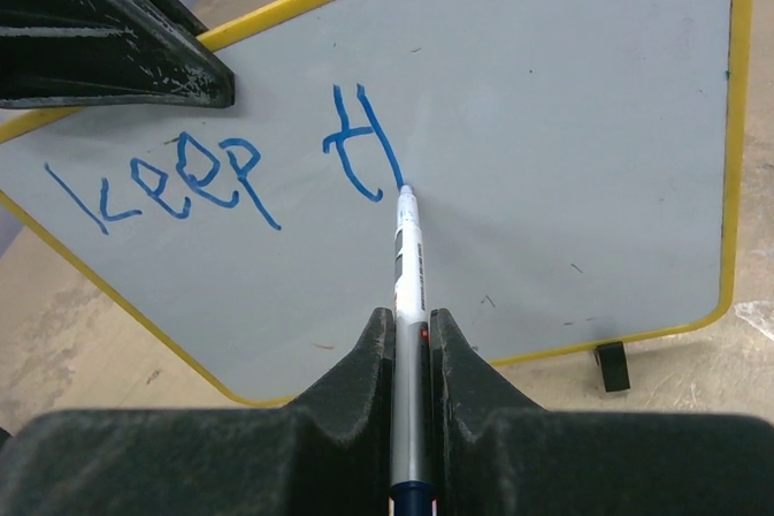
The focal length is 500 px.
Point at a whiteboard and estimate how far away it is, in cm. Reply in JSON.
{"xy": [541, 99], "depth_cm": 17.9}
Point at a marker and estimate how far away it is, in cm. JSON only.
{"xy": [412, 487], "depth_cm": 9.4}
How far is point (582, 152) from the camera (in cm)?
19.2
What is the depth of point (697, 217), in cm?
20.9
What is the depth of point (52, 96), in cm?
16.6
